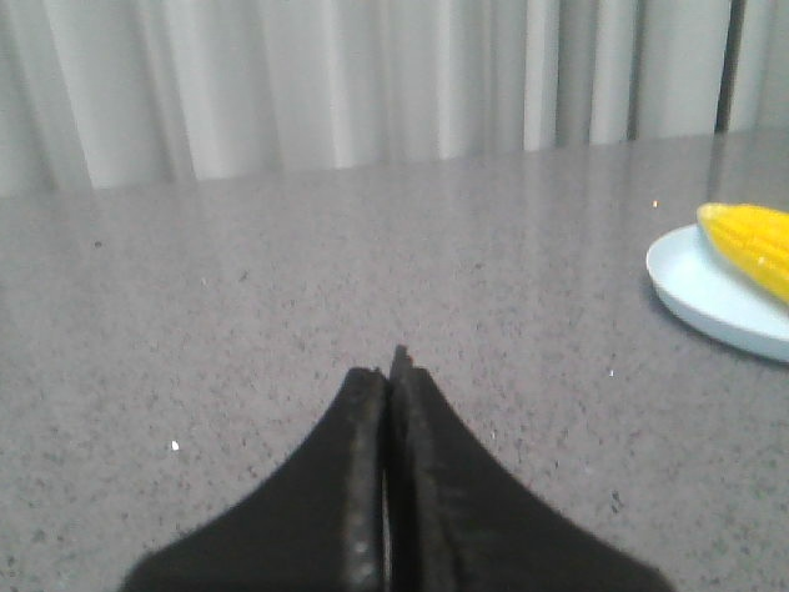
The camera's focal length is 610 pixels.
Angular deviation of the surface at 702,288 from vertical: 88°
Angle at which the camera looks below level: 27°
